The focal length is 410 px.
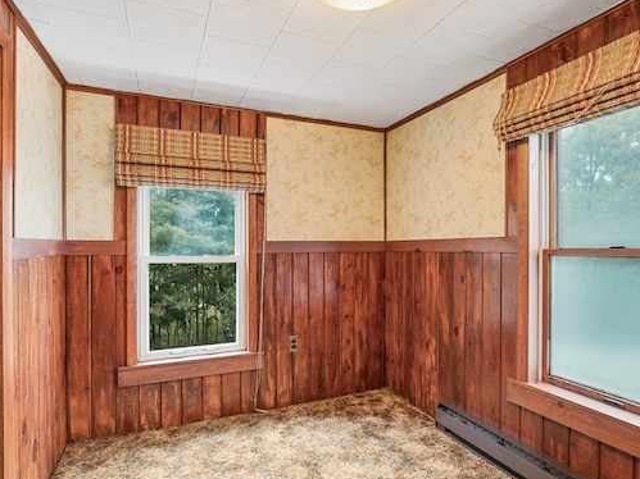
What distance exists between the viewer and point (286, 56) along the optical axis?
229 cm

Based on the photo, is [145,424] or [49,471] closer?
[49,471]

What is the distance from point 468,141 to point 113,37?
6.92ft

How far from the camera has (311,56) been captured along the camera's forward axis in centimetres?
228

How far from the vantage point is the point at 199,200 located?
3.05 m

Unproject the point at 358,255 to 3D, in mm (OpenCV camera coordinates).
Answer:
(337, 141, 3495)

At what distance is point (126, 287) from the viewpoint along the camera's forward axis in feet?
9.14

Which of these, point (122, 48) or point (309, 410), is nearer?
point (122, 48)

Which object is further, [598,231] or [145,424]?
[145,424]

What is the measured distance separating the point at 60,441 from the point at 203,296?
1.21 meters

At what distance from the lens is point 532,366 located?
7.15 ft

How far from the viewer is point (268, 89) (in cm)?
275

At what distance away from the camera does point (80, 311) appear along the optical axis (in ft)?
8.69

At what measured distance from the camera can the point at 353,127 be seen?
348 centimetres

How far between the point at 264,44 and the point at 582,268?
200cm

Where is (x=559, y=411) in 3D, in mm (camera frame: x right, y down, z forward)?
(1196, 860, 1961)

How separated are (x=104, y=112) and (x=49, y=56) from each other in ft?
1.69

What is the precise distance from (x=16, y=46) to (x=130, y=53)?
0.53 meters

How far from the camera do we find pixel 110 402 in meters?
2.73

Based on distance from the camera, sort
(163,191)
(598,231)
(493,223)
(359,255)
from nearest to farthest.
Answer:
(598,231) → (493,223) → (163,191) → (359,255)

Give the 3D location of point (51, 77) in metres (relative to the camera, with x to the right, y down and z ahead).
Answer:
(-1.53, -0.92, 2.39)

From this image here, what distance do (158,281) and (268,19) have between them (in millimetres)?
1924

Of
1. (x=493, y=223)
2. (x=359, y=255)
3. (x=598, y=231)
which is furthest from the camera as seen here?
(x=359, y=255)
